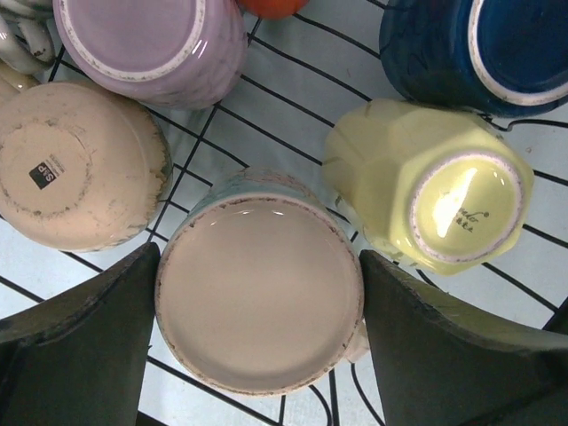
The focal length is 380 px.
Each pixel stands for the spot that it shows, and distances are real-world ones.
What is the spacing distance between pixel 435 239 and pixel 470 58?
8.1 cm

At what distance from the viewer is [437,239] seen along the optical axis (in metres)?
0.162

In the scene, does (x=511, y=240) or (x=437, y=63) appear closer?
(x=511, y=240)

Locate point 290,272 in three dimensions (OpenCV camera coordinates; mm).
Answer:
(2, 19, 122)

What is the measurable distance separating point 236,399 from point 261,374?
0.794 ft

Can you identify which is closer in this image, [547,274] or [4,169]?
[4,169]

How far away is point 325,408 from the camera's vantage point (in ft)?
1.099

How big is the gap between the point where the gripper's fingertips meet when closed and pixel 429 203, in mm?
70

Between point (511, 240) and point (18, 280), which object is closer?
point (511, 240)

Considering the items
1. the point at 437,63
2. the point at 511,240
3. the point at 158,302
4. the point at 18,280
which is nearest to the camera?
the point at 158,302

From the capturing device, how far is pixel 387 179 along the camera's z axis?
16.1cm

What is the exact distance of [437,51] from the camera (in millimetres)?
181

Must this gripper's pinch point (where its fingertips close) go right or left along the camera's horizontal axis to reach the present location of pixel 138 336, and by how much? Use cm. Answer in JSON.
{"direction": "left", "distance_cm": 3.5}

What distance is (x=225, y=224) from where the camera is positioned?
0.119 m

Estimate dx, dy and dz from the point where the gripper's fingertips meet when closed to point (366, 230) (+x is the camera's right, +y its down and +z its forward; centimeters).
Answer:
(4.7, -1.0, 3.5)

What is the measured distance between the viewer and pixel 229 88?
25.5 centimetres

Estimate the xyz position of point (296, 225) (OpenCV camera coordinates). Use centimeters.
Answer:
(0.4, 0.4, 11.9)

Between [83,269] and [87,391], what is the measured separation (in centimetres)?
27.3

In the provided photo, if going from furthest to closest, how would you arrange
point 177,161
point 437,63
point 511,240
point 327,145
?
point 177,161
point 327,145
point 437,63
point 511,240

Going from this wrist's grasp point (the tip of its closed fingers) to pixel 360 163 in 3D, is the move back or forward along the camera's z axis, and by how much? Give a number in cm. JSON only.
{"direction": "forward", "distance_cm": 3.8}

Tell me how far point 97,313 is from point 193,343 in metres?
0.047

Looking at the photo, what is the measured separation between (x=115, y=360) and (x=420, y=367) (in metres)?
0.074

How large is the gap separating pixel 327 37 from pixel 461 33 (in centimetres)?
12.3

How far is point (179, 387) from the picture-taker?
0.337 meters

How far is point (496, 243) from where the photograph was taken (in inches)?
6.42

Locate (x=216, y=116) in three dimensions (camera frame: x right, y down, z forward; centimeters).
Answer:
(-5.1, -7.1, 28.1)

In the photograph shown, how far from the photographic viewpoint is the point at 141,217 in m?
0.217
